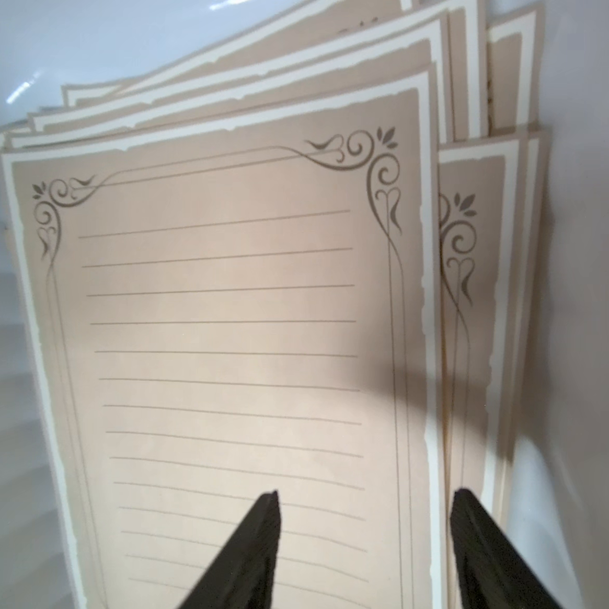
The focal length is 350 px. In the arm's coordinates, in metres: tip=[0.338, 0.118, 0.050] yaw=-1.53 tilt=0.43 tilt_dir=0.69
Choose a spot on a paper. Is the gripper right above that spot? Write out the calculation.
Paper: pixel (229, 264)
Going straight down, the gripper lands at: (382, 450)
Offset right in the picture ≈ -0.060 m
Offset up in the picture ≈ 0.061 m
Picture right, in the arm's axes = (cos(yaw), sin(yaw)) = (cos(-1.53), sin(-1.53)) = (0.041, -0.999)
Picture up, in the arm's axes = (-sin(yaw), cos(yaw)) = (0.999, 0.041)
Move = offset right × picture right + offset up × picture up = -0.060 × (0.041, -0.999) + 0.061 × (0.999, 0.041) = (0.058, 0.062) m
Target = tip + move = (0.338, 0.118) + (0.058, 0.062) = (0.396, 0.180) m
Distance to move = √(0.058² + 0.062²) = 0.085 m
Lined up (within 0.02 m)? 0.085 ≥ 0.02, so no
